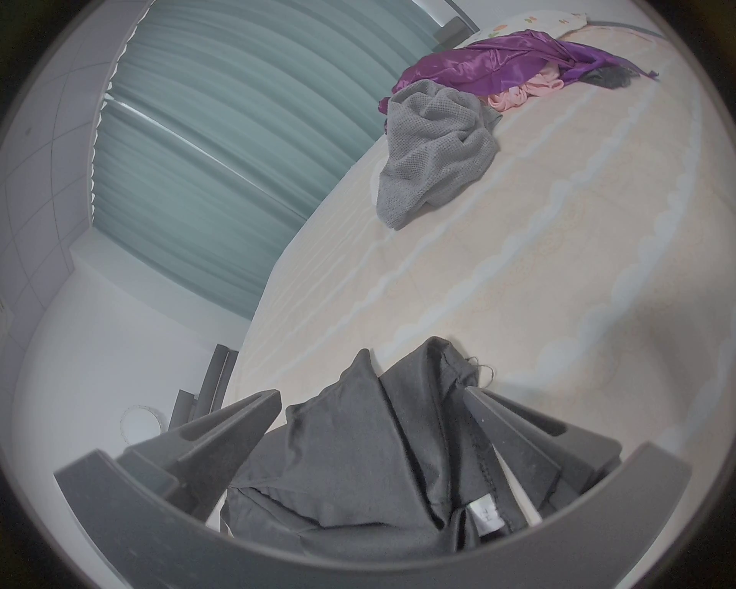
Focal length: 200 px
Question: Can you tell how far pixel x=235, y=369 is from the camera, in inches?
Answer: 31.1 in

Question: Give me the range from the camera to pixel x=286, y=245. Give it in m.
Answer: 1.707 m

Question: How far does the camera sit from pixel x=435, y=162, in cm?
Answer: 16.9 cm

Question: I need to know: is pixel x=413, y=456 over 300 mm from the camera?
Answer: no

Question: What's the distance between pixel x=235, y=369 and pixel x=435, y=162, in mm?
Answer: 1045 mm

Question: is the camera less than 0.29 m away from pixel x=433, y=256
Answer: yes

